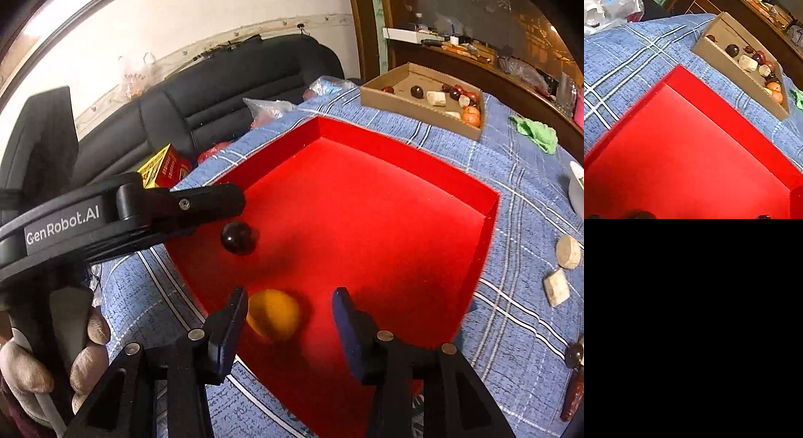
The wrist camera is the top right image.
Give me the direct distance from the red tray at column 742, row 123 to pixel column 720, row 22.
Around 43cm.

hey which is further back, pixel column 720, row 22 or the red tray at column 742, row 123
Pixel column 720, row 22 is deeper.

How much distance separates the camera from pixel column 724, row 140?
Maybe 28cm.

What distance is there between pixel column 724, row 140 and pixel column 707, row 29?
About 23cm apart.

